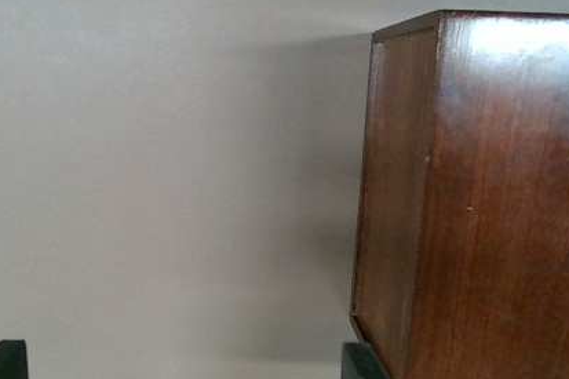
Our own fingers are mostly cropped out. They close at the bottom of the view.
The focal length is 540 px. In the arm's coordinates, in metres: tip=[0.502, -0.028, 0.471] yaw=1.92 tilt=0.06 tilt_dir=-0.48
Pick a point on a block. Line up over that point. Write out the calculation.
Block: pixel (503, 294)
Going straight down, the gripper lands at: (227, 169)
Error right in the image ≈ 0.229 m
Error up in the image ≈ -0.077 m
Image right, in the arm's axes = (cos(yaw), sin(yaw)) = (cos(1.92), sin(1.92)) = (-0.342, 0.940)
Image up, in the arm's axes = (-sin(yaw), cos(yaw)) = (-0.940, -0.342)
Move = error right * image right + error up * image up = 0.229 * (-0.342, 0.940) + (-0.077) * (-0.940, -0.342) = (-0.006, 0.242) m
Target = tip + move = (0.502, -0.028) + (-0.006, 0.242) = (0.496, 0.214) m
Distance to move = sqrt((-0.006)^2 + 0.242^2) = 0.242 m
Lined up already (within 0.02 m)? 0.242 >= 0.02, so no
